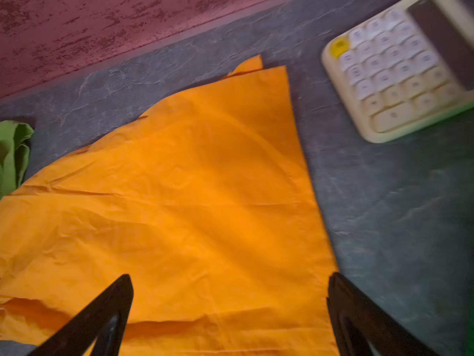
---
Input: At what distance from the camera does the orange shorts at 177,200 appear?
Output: 0.266 metres.
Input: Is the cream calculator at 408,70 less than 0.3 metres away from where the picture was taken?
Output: Yes.
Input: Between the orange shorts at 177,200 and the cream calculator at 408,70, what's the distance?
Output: 0.289 metres.
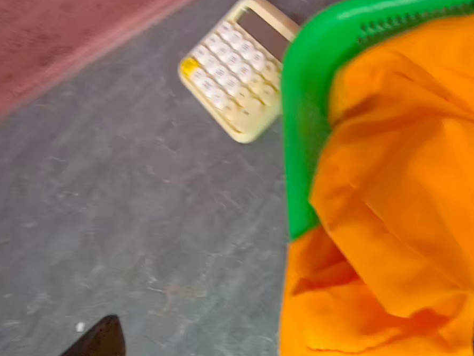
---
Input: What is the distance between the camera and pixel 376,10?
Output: 0.261 metres.
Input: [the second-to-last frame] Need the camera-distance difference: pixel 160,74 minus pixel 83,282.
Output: 0.061 metres.
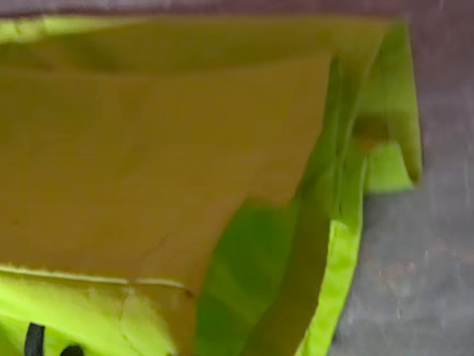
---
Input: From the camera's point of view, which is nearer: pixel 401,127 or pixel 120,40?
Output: Pixel 401,127.
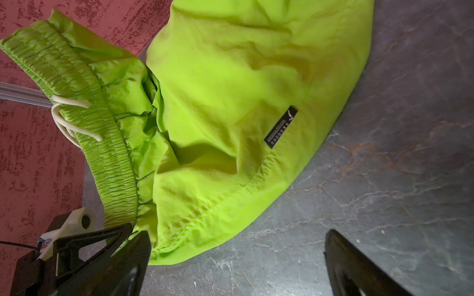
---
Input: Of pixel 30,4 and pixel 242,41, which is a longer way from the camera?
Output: Pixel 30,4.
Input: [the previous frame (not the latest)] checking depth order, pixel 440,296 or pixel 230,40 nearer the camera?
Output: Pixel 440,296.
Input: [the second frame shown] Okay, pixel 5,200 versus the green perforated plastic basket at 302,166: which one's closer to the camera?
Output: The green perforated plastic basket at 302,166.
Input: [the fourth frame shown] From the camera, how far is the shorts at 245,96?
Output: 0.184 metres.
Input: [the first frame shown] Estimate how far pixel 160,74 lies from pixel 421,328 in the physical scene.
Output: 0.430 metres.
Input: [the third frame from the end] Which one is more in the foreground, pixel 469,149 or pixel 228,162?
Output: Pixel 469,149.
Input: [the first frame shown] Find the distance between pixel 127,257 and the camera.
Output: 0.262 metres.
